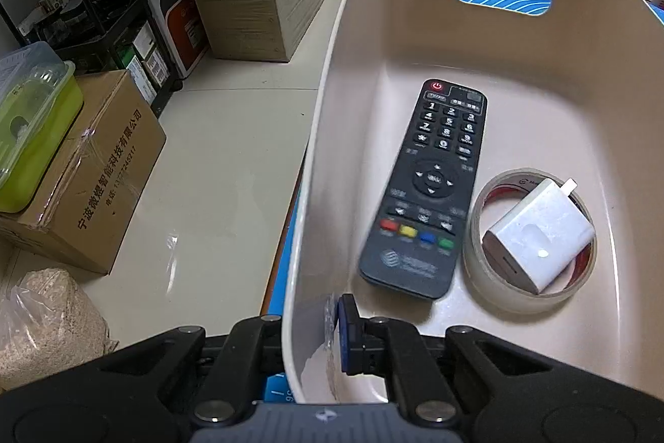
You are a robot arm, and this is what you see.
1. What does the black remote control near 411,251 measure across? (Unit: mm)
48 millimetres.
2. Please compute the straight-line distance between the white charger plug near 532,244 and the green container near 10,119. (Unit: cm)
84.0 centimetres.
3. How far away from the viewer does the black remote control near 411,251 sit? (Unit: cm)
18.7 centimetres.
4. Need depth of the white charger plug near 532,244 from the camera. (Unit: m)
0.180 metres.
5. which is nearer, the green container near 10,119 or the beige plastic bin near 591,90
The beige plastic bin.
